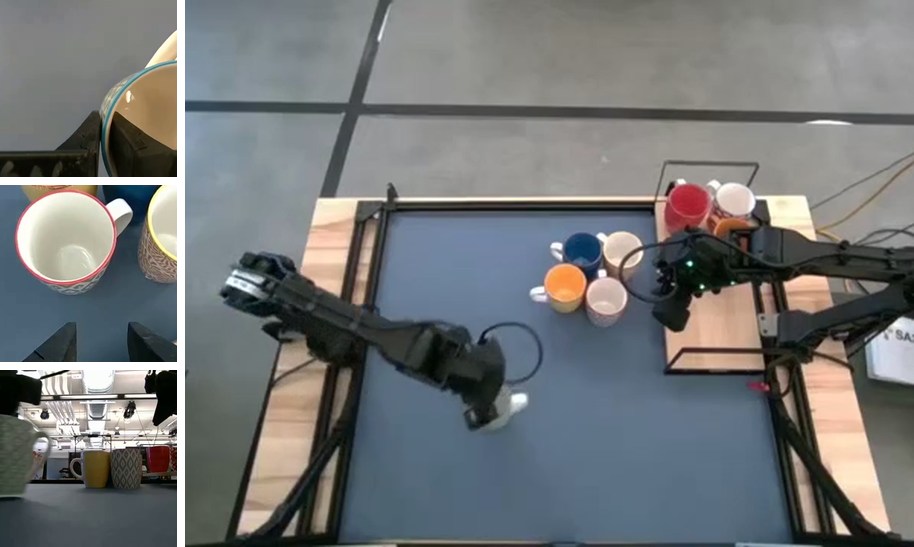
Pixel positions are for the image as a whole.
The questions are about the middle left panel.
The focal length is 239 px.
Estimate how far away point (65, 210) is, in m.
0.226
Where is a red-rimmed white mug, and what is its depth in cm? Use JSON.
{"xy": [65, 243], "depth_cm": 28.3}
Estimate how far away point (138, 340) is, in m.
0.087
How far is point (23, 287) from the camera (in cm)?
30.2
